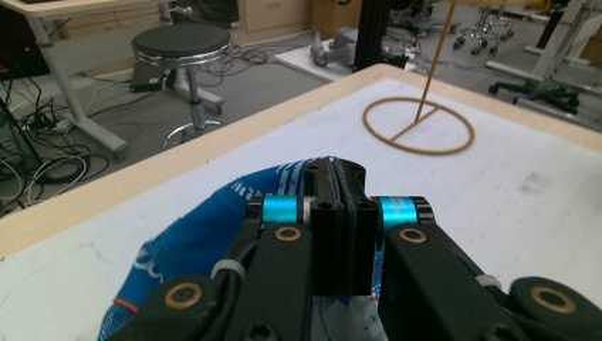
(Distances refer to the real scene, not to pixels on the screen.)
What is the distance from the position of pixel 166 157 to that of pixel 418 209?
38.7 cm

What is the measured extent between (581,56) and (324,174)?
11.841 ft

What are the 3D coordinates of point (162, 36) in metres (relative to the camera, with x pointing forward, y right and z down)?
(1.003, -0.454, -0.438)

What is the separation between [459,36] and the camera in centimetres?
288.8

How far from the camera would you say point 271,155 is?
0.389 metres

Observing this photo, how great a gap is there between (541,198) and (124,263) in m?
0.430

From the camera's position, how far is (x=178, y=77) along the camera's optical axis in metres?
1.949

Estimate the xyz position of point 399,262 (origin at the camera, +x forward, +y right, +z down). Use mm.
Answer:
(65, 21, 19)

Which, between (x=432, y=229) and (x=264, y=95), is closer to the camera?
(x=432, y=229)

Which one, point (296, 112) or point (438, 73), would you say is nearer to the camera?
point (296, 112)

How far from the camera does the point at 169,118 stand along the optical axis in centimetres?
168.5

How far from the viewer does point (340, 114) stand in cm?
47.8

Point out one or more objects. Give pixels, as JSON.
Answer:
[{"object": "blue fabric", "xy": [206, 235]}]

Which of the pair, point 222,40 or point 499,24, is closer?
point 222,40

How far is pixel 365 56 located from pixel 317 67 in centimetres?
97.9

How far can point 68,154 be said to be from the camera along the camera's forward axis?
1387 millimetres

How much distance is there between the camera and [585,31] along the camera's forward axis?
7.206 feet

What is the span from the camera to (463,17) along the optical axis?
336.3 cm
